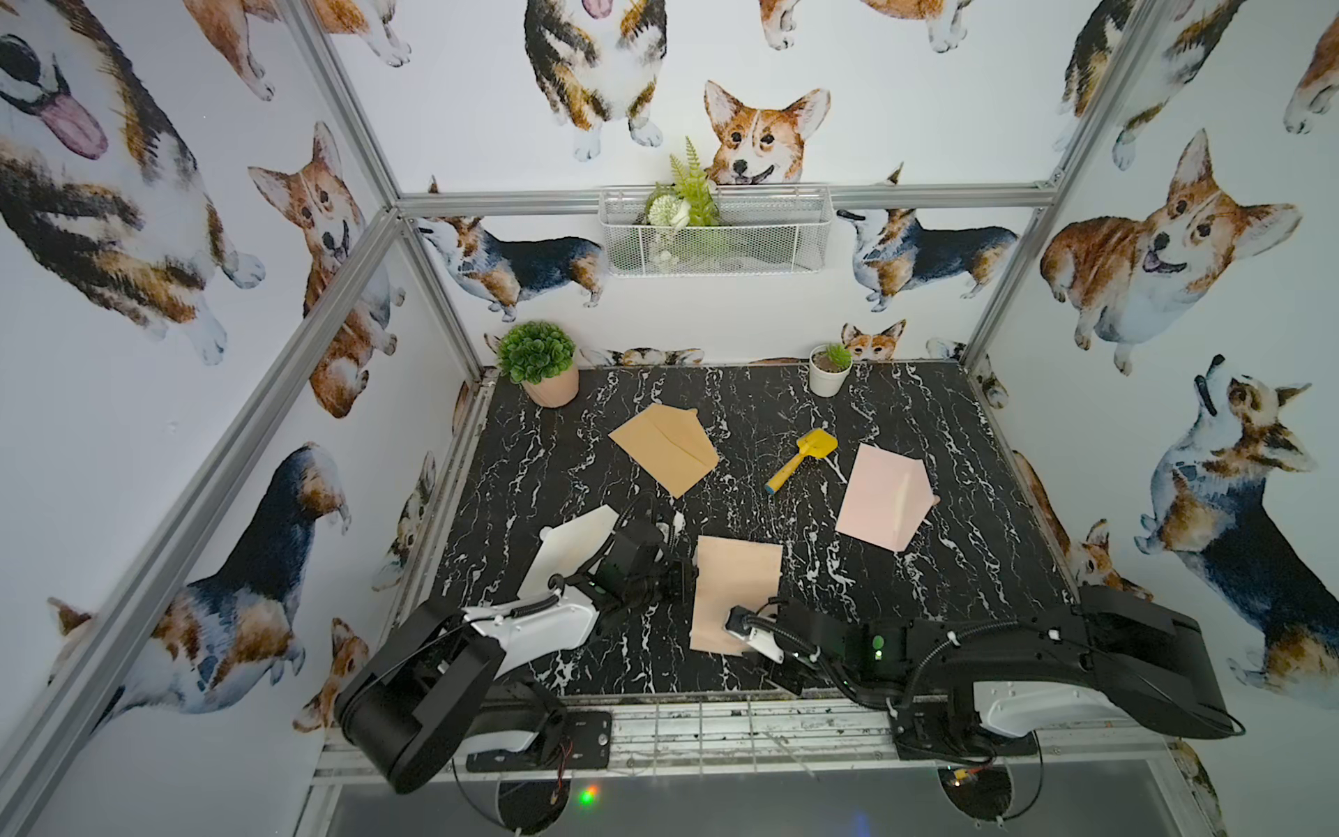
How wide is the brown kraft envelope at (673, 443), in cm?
21.0
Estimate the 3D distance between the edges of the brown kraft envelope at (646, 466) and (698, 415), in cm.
15.3
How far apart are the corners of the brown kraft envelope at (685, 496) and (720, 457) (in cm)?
10.7
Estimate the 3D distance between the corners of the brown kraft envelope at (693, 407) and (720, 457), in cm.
12.2
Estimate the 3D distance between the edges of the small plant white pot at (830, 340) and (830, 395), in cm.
12.6
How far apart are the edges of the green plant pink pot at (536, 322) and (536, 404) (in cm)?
17.8
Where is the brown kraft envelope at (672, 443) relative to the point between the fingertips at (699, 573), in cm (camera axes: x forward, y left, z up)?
20.8, 5.8, 20.9
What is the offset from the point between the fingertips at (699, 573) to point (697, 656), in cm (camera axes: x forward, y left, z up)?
-5.4, 0.4, -11.6
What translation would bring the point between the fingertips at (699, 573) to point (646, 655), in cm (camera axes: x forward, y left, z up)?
-5.4, 8.4, -11.4
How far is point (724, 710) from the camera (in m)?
0.790
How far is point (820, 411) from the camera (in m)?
1.156
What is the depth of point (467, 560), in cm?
93.5
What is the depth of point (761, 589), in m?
0.890
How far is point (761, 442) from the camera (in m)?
1.102
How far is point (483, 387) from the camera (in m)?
1.242
